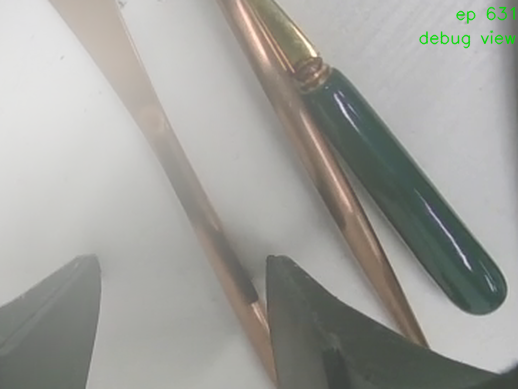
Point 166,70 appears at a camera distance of 12.3 cm.
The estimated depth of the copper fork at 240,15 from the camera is 11.6 cm.
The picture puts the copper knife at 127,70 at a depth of 12.0 cm.
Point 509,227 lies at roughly 15.3 cm from the camera.
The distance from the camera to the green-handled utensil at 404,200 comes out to 13.7 cm.
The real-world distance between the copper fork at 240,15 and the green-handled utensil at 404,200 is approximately 5.8 cm.
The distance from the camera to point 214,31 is 12.0 cm.
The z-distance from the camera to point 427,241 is 14.3 cm.
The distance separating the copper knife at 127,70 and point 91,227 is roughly 4.3 cm.
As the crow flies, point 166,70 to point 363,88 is 4.5 cm.
